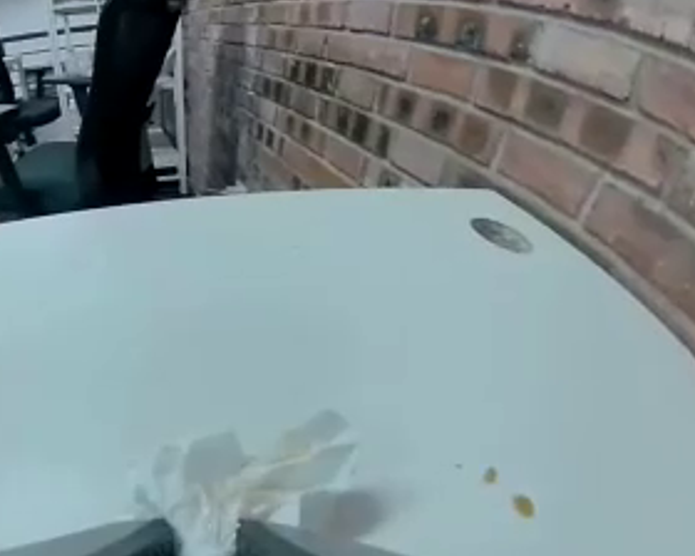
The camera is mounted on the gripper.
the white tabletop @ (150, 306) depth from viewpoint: 168 millimeters
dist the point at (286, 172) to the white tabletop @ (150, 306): 804 millimeters
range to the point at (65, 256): 183 millimeters
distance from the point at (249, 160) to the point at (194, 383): 1089 millimeters
